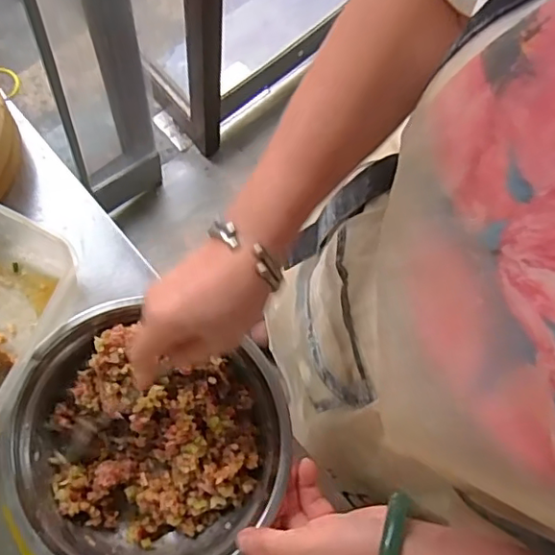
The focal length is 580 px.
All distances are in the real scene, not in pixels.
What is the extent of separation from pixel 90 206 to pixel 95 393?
0.18 m

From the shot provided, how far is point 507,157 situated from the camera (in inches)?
9.19

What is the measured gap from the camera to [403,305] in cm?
30.2

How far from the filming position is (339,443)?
1.532ft

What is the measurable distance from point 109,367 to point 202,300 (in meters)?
0.12

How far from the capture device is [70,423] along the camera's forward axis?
1.405 feet

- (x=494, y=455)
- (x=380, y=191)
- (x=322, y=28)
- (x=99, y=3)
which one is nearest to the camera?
(x=494, y=455)

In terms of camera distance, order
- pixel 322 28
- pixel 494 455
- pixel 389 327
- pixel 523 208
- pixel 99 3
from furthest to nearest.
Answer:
pixel 322 28, pixel 99 3, pixel 389 327, pixel 494 455, pixel 523 208

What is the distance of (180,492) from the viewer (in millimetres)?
425

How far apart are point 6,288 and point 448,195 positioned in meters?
0.38

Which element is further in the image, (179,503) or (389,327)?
(179,503)

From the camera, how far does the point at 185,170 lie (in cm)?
136.6

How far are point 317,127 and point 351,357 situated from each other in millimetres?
168

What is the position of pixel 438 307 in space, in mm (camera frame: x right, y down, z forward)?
(72, 14, 279)

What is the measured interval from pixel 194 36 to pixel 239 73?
0.48 metres

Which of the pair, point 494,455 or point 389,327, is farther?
point 389,327

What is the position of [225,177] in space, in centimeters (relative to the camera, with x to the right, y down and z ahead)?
(-13.3, -23.7, 133.9)

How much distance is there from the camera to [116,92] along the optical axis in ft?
3.54

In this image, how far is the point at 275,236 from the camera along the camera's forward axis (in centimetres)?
34.8

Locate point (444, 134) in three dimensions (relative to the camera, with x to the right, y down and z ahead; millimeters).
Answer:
(70, -63, 264)

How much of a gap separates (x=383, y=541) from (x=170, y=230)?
40.28 inches

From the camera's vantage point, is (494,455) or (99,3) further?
(99,3)

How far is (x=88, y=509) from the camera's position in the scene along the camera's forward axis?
1.358 feet
